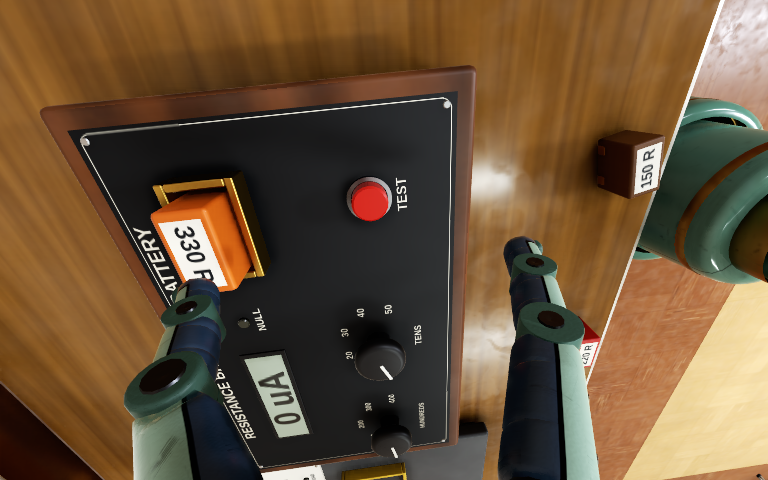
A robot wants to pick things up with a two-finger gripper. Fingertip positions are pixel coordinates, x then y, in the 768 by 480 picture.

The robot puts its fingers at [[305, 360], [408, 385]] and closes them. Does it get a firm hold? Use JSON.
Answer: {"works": false, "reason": "misses"}

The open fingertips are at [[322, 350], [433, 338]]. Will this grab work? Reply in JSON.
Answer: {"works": true}

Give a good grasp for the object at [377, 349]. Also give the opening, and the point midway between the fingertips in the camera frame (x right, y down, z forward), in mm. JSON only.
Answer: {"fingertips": [[337, 348], [418, 339]], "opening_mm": 53, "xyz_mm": [-4, 68, 188]}

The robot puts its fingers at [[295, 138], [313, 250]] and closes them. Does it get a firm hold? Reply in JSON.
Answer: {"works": false, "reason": "misses"}

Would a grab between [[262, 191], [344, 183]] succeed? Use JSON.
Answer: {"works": false, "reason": "finger_hits_object"}

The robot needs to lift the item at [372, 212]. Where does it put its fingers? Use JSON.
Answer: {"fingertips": [[329, 202], [408, 193]]}

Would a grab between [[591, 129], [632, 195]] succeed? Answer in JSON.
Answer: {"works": true}

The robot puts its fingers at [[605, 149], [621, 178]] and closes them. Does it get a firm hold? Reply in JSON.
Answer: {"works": false, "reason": "too_narrow"}

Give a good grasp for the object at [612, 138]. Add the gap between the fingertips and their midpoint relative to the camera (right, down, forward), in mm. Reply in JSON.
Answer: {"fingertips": [[612, 208], [623, 105]], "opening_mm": 79, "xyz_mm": [176, -59, 217]}

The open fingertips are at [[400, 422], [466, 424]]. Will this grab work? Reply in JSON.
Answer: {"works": false, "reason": "finger_hits_object"}

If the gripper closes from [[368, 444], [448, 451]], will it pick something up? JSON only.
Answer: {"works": false, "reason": "misses"}

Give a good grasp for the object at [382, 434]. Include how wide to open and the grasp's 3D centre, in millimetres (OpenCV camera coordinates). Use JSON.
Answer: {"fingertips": [[356, 429], [422, 420]], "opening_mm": 53, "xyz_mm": [5, 147, 229]}

